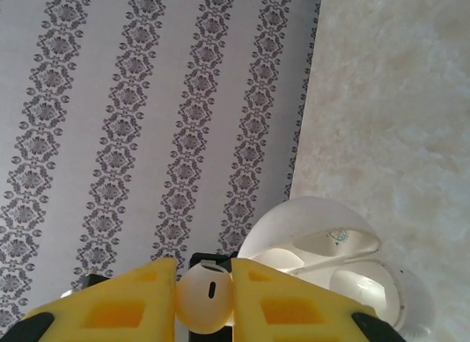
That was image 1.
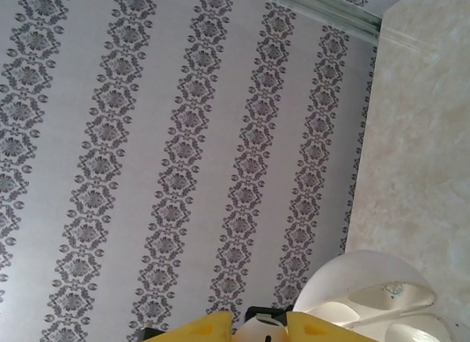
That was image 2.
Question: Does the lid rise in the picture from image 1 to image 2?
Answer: no

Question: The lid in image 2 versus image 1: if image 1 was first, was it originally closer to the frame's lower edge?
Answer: no

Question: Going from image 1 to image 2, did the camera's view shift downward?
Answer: no

